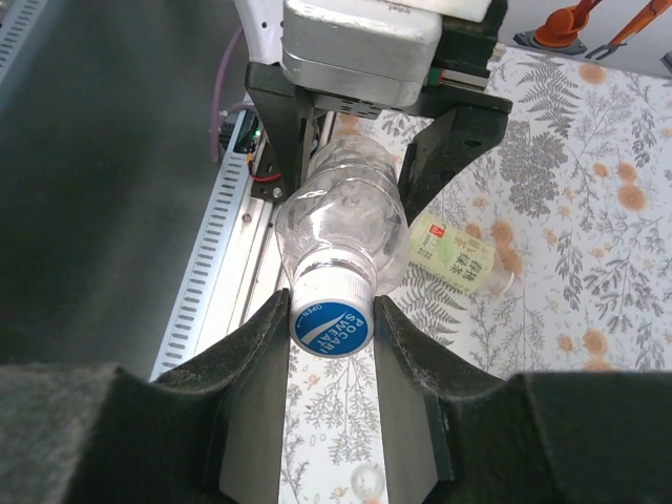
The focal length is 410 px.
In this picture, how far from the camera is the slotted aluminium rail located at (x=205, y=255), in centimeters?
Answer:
Around 51.0 centimeters.
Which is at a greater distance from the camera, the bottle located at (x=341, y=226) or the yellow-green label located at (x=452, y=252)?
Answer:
Probably the yellow-green label.
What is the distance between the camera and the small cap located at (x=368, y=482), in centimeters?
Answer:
The camera is 43.7 centimeters from the small cap located at (x=368, y=482).
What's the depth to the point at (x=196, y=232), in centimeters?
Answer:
The camera is 52.0 centimeters from the point at (x=196, y=232).
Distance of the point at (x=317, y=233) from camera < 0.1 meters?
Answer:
Nope
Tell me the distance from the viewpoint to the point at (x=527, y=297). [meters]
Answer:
About 0.516 meters from the camera.
